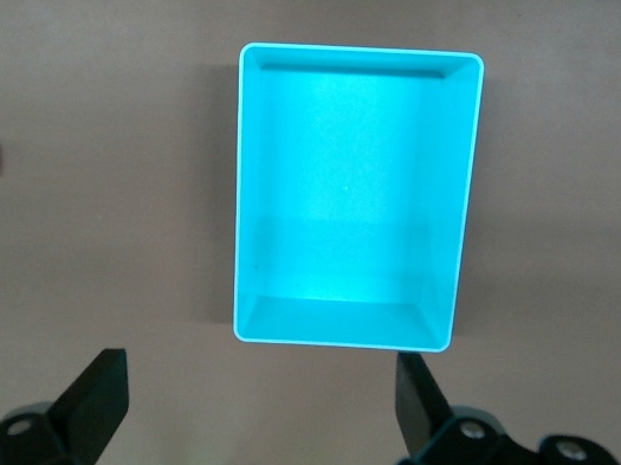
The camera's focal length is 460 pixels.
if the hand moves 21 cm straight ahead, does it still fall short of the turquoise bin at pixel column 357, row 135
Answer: yes
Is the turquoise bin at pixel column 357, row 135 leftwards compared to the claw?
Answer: no
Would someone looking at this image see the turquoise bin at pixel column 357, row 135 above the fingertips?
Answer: yes
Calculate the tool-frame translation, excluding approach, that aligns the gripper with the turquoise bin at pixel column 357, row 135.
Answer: 8.8 cm to the right, 8.4 cm up
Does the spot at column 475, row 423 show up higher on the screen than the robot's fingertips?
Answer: no
